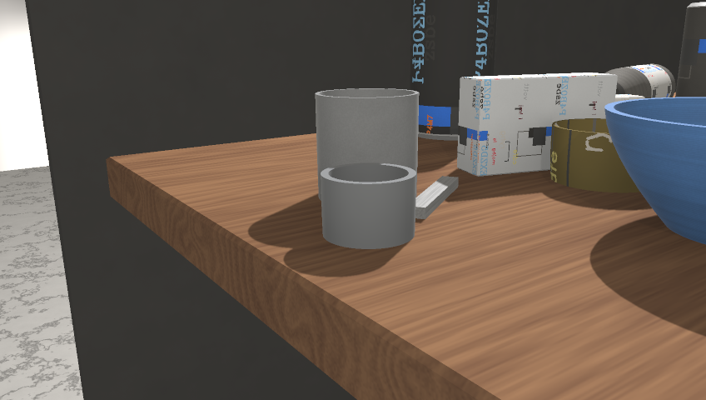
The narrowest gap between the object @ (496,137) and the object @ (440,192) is 2.7cm.
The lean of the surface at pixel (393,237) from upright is 1 degree.
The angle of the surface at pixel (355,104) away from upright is 0 degrees.
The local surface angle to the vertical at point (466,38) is 0 degrees.
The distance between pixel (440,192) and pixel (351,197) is 7.6cm.
